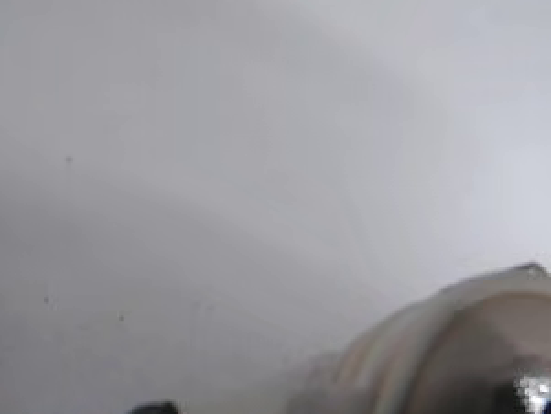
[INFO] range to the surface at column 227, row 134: 286 millimetres
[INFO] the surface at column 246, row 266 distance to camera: 275 millimetres
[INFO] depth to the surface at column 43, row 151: 265 millimetres
